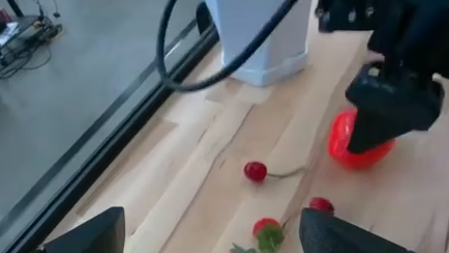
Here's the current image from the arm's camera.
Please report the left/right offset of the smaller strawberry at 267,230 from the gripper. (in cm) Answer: Looks like 6.7 cm to the right.
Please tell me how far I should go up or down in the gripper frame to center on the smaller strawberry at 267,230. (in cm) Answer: Move 10.7 cm down.
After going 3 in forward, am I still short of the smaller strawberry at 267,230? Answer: yes
